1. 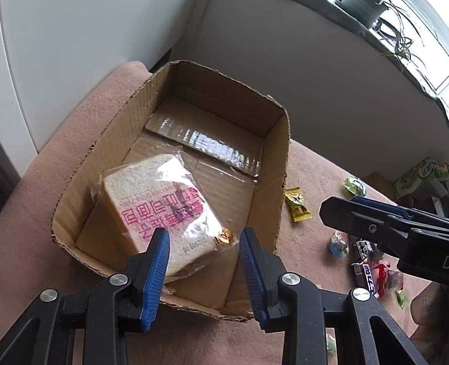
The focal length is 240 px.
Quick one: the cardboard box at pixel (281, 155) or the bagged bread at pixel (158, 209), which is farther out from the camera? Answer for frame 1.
the cardboard box

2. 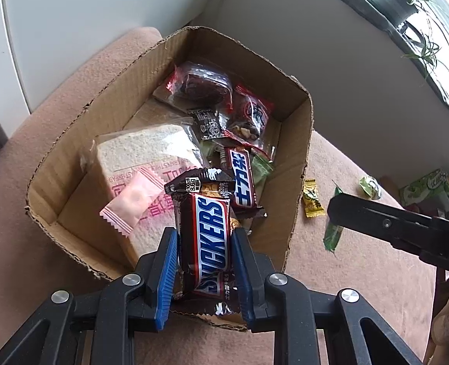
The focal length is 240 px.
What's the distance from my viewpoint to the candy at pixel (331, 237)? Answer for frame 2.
around 128 millimeters

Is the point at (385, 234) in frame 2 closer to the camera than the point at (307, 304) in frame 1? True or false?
false

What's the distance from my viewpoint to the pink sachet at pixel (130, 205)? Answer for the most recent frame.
around 140 millimeters

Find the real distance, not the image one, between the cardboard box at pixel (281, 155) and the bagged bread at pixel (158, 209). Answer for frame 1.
around 150 millimeters

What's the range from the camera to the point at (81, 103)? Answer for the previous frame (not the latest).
around 257 millimeters

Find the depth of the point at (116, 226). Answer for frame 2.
around 130 millimeters

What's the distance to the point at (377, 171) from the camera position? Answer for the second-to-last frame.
around 944 millimeters

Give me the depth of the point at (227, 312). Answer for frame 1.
around 196 millimeters

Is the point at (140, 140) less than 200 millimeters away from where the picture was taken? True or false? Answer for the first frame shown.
false

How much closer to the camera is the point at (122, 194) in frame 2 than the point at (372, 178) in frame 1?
814 millimeters

